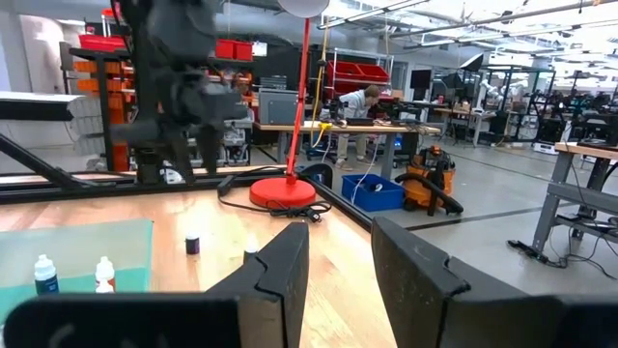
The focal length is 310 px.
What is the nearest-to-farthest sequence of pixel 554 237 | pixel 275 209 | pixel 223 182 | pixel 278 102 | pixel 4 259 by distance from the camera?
1. pixel 4 259
2. pixel 275 209
3. pixel 223 182
4. pixel 278 102
5. pixel 554 237

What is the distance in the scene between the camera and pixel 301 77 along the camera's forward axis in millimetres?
736

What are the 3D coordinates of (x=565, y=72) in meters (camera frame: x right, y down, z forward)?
(4.335, -1.763, 5.251)

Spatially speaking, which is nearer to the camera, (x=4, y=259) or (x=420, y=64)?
(x=4, y=259)

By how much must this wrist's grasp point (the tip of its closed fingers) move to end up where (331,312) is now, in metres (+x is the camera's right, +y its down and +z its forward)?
(0.014, 0.138, 0.246)

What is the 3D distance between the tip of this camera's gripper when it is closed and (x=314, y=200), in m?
0.56

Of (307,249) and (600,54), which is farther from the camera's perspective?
(600,54)

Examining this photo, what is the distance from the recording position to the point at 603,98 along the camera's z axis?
444.2 centimetres

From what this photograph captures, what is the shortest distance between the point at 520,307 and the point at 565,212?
119.48 inches

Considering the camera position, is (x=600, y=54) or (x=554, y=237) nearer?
(x=554, y=237)

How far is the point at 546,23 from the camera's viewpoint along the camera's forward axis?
16.809 feet

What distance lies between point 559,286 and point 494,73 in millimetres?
4503

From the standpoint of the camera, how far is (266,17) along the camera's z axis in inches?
184.35

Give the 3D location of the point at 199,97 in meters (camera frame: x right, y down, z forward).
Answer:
(-0.133, -0.094, 0.373)

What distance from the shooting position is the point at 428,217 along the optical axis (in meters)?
2.72

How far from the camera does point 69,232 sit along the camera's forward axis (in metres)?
0.36

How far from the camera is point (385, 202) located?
109.83 inches

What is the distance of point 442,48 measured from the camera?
5428 mm

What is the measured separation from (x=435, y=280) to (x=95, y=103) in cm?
278.6

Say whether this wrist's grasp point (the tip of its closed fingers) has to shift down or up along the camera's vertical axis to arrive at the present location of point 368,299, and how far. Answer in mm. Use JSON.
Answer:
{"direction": "down", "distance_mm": 133}

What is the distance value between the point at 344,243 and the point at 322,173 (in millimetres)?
335

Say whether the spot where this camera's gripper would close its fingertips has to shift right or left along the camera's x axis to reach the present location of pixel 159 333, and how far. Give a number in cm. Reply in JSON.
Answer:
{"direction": "left", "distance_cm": 2.8}

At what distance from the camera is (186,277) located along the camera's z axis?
0.40m

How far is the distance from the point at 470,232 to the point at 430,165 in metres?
0.64

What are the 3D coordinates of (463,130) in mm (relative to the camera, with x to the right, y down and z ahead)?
(2733, -820, 5562)

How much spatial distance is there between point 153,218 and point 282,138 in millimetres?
2062

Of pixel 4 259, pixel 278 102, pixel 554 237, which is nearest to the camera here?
pixel 4 259
